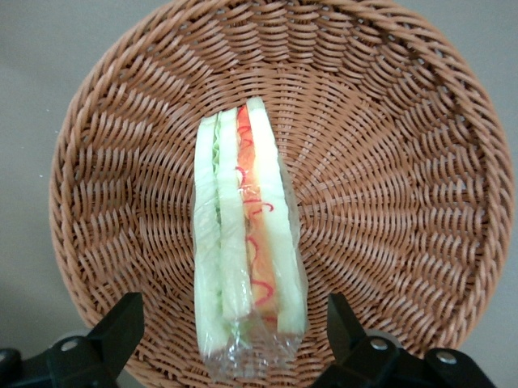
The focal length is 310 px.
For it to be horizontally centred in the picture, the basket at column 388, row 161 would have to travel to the left.
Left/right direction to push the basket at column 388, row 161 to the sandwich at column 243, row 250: left.
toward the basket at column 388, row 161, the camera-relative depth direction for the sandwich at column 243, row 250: farther
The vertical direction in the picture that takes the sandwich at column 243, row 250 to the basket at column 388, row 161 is up.
